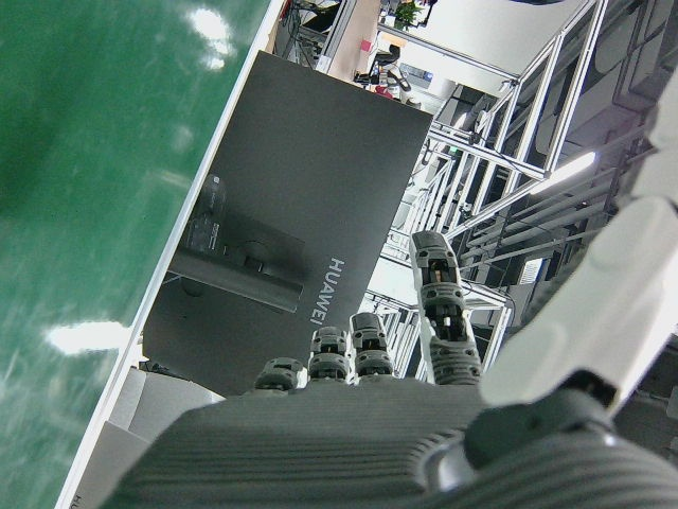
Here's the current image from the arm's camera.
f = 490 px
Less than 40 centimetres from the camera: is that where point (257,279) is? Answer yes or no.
No.
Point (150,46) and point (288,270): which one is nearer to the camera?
Point (150,46).
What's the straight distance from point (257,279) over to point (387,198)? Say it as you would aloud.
Nineteen centimetres.
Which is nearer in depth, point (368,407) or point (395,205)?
Point (368,407).
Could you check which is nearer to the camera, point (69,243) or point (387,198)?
Point (69,243).
